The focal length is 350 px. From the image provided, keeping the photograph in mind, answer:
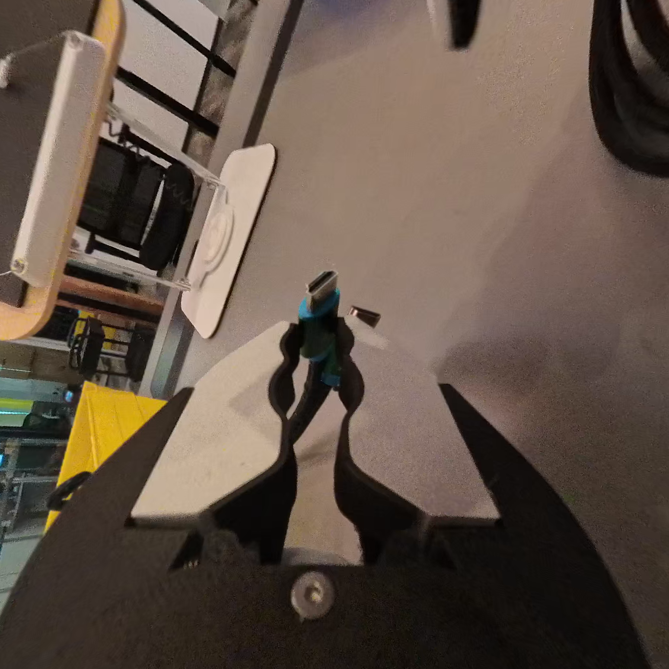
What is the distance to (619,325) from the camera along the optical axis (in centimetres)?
12.5

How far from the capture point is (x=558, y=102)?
163 mm

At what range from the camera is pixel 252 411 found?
0.273ft

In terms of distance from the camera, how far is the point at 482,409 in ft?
0.498

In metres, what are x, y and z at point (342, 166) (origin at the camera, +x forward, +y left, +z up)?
(0.276, -0.005, 0.127)

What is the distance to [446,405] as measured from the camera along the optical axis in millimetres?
88

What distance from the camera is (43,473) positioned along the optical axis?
10.344ft

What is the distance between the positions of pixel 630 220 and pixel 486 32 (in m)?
0.143

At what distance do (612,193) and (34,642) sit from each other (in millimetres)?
195

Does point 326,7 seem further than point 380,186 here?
Yes

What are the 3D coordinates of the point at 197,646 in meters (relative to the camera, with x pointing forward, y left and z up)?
(0.041, 0.017, -0.040)

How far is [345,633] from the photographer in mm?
43

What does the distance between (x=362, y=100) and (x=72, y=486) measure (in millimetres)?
327

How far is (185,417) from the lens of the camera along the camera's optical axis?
0.080 m

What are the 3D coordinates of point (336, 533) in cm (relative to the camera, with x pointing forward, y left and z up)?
(19.4, 0.0, -11.6)

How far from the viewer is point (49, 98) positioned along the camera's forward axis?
0.996 ft

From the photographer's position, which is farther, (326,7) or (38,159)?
(326,7)

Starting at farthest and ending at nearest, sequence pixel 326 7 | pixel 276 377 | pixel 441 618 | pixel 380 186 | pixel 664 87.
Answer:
pixel 326 7
pixel 380 186
pixel 664 87
pixel 276 377
pixel 441 618

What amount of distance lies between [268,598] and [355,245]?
0.722 feet

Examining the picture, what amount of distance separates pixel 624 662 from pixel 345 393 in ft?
0.234

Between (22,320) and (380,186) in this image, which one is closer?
(380,186)

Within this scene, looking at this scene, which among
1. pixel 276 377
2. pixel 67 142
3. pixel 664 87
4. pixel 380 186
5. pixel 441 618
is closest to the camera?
pixel 441 618

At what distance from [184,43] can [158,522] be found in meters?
5.092
